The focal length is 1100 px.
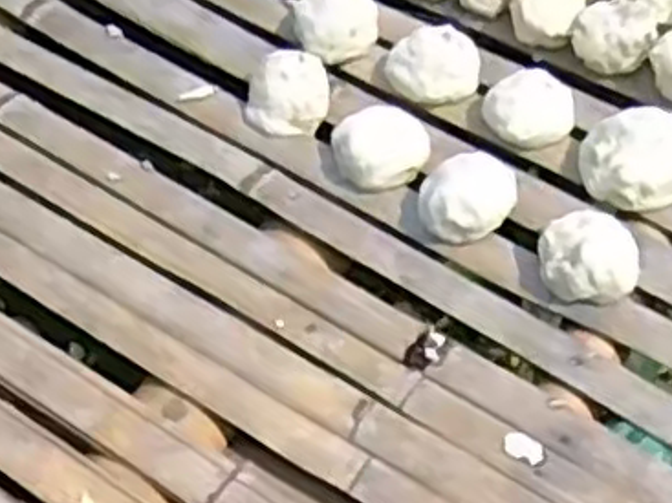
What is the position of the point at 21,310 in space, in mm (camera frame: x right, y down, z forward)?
(-256, 48, 892)

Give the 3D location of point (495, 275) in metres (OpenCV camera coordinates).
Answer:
(0.130, 0.020, 0.902)

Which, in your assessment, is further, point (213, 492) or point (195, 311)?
point (195, 311)

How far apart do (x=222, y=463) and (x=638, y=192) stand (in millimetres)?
405

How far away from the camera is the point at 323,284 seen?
891 mm

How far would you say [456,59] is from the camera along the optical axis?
988 mm

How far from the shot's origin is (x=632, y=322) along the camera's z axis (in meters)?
0.865

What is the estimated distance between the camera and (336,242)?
0.926m

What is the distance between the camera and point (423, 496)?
0.791 m

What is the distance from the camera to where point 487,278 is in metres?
0.898

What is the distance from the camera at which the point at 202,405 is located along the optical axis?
2.773 feet

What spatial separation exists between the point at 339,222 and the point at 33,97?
12.46 inches

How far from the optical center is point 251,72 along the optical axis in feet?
3.333

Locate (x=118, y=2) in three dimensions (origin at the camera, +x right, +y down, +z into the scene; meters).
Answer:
(-0.217, -0.247, 1.111)

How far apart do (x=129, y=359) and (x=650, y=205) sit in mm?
446

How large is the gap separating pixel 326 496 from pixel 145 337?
19.6 centimetres

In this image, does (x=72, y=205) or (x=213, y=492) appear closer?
(x=213, y=492)

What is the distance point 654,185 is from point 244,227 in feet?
1.118

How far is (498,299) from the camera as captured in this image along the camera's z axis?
2.899 ft

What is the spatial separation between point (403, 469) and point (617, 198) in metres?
0.299
